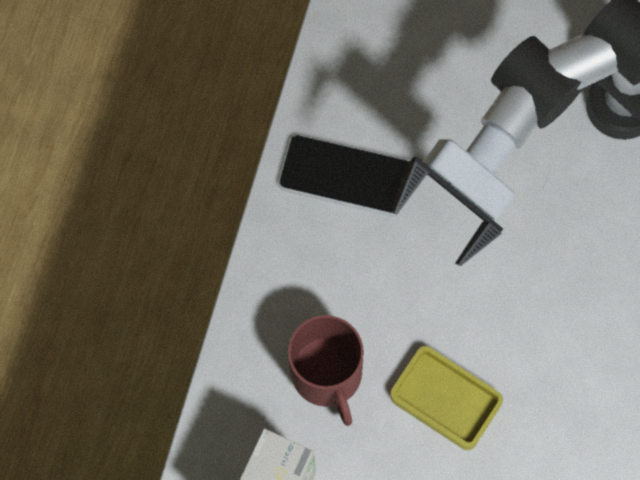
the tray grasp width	8 cm
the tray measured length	12 cm
